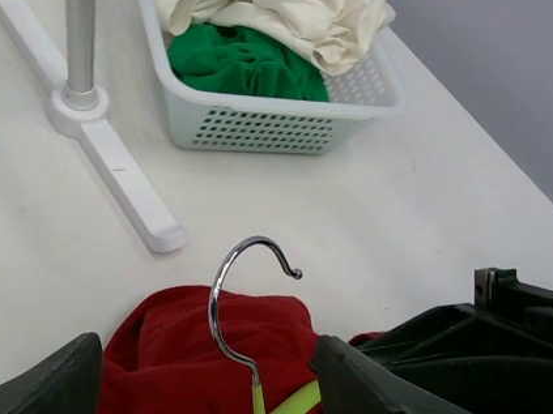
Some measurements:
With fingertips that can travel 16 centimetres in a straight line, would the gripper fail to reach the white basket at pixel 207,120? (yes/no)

Yes.

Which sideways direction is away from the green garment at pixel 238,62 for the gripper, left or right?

Left.

